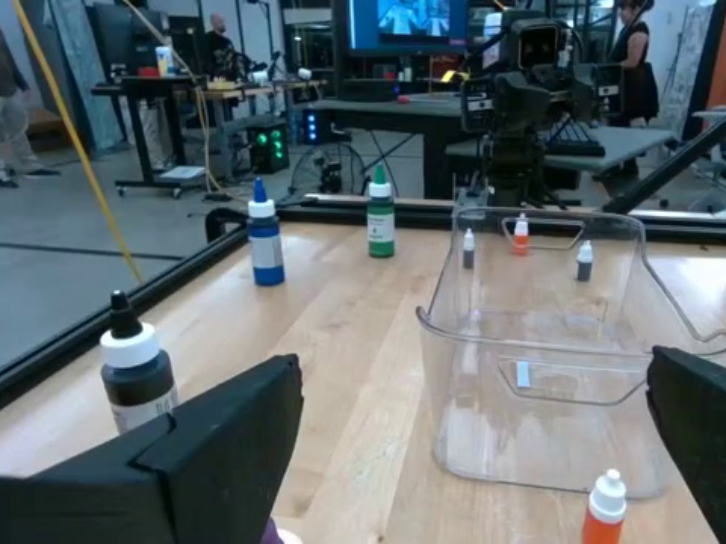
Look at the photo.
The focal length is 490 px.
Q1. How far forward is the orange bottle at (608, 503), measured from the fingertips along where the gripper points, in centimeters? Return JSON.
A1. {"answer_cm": 8.7}

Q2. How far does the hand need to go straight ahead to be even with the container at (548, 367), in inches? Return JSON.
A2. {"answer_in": 5.1}

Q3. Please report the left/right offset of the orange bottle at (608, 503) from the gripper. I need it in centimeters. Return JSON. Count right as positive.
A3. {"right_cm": 7.7}

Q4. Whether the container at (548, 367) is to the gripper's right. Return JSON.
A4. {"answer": true}

